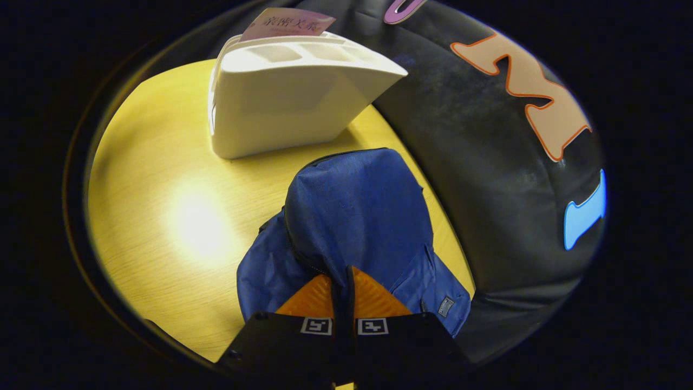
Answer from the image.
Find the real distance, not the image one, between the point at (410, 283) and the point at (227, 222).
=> 26.7 cm
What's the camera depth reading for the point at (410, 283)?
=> 21.5 cm
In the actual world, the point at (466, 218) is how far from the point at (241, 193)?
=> 49.3 cm
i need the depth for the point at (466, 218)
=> 37.3 cm
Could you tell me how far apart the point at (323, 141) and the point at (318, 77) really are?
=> 16.7 cm
